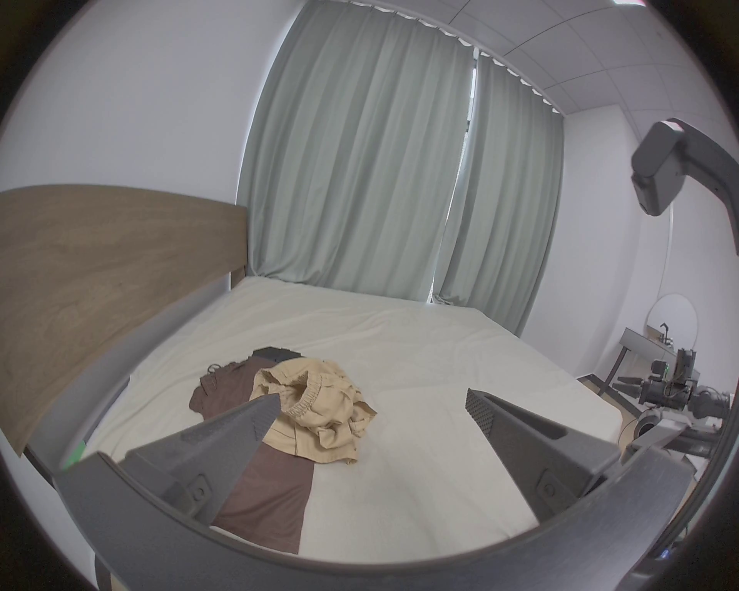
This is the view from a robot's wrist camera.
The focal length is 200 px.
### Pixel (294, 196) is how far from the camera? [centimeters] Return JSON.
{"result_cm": 119.8}

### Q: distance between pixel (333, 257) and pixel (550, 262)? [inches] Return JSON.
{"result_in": 87.5}

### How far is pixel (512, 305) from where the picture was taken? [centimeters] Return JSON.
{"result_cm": 185.0}

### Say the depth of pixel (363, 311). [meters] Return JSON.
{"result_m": 1.148}

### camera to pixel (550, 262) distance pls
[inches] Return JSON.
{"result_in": 65.5}

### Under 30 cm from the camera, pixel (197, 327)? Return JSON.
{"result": false}

